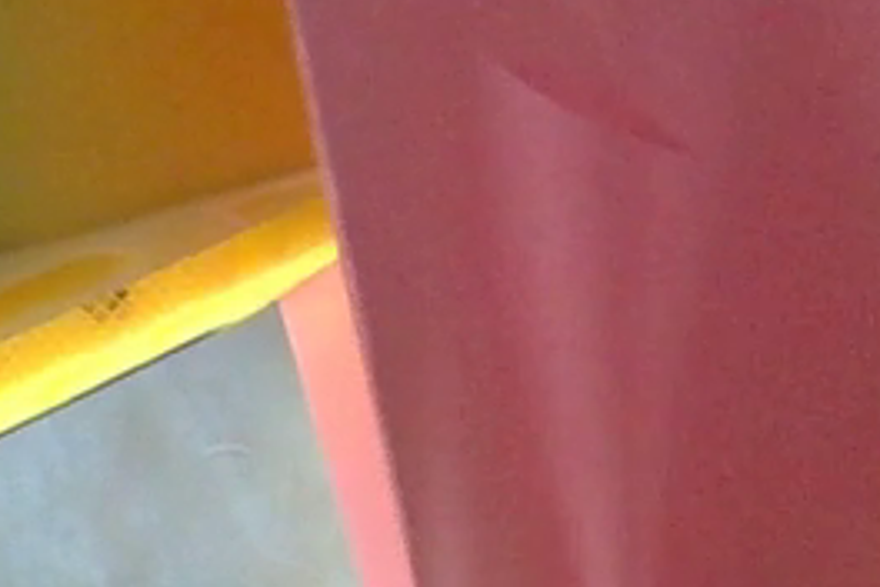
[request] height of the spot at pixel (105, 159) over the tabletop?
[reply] 48 mm
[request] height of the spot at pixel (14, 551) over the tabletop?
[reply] 0 mm
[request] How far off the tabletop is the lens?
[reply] 75 mm
